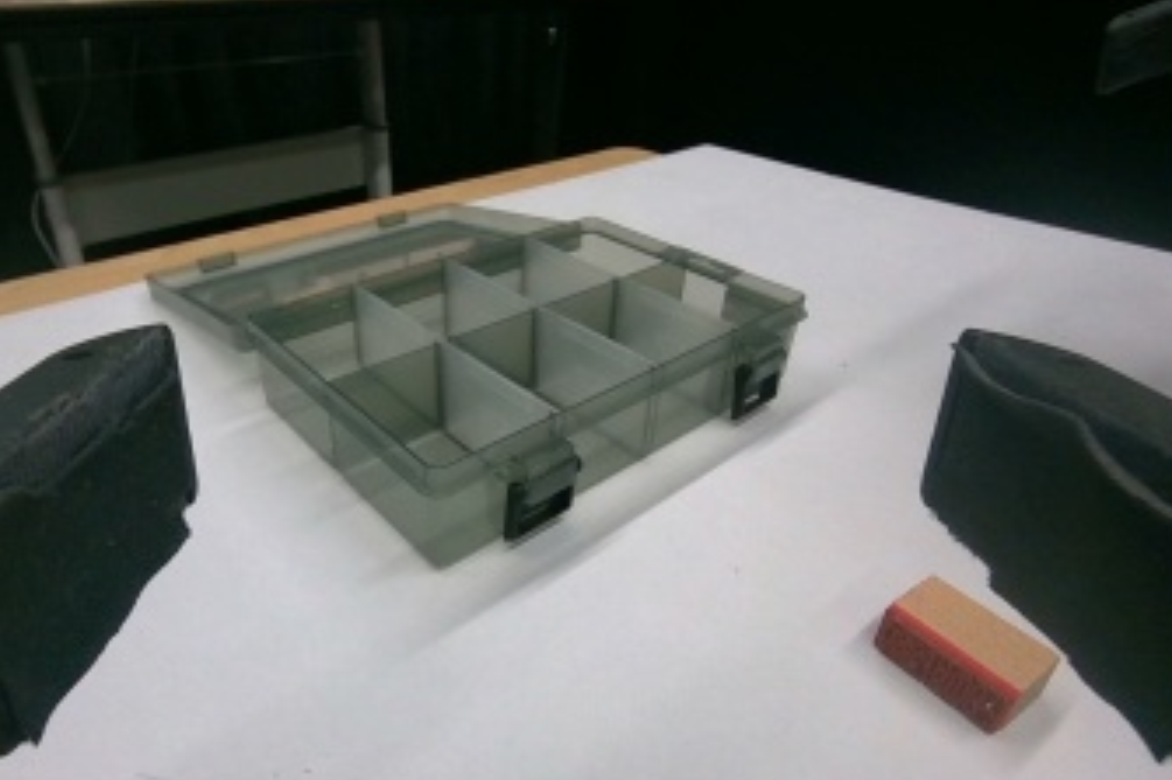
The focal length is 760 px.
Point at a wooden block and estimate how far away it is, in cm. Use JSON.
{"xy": [953, 645], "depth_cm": 19.7}
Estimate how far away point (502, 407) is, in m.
0.262
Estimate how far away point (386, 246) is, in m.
0.457
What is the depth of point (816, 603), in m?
0.229
